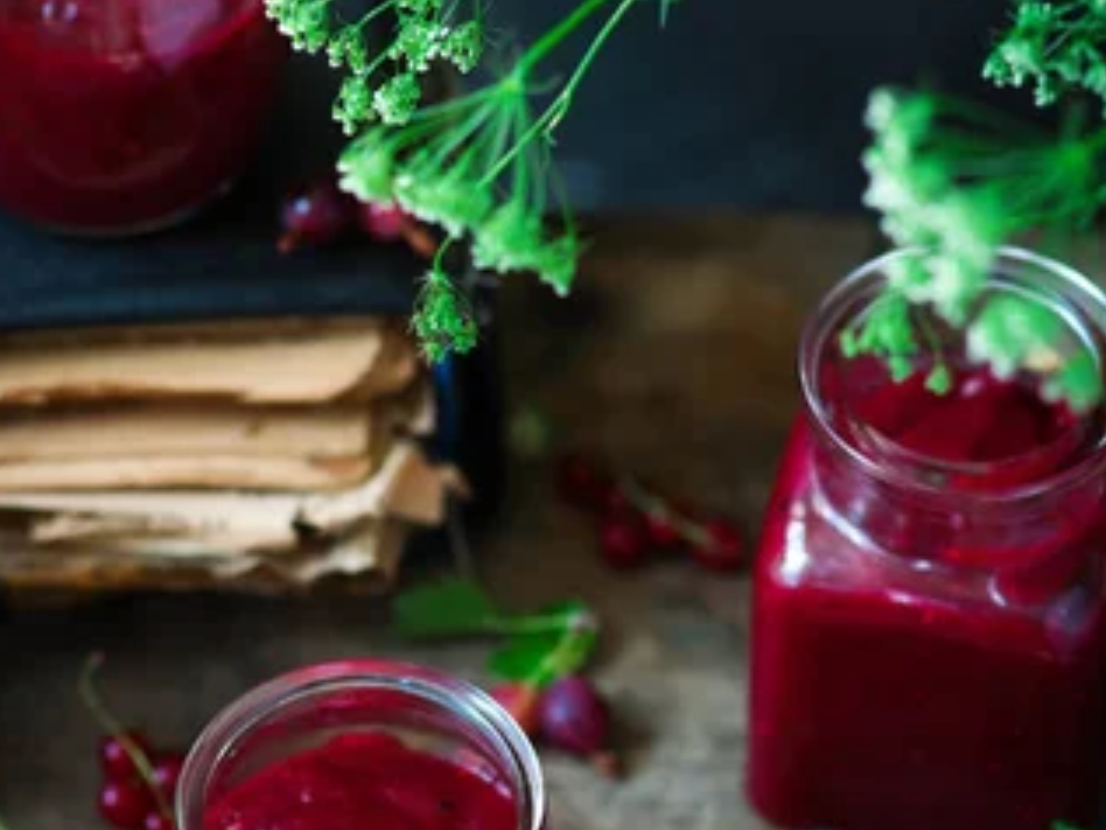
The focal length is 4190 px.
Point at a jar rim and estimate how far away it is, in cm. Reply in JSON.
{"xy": [400, 688], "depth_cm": 65.5}
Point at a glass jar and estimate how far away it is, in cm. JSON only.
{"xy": [946, 572], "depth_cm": 64.7}
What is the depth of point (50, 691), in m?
0.710
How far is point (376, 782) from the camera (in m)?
0.642
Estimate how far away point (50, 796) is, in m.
0.697
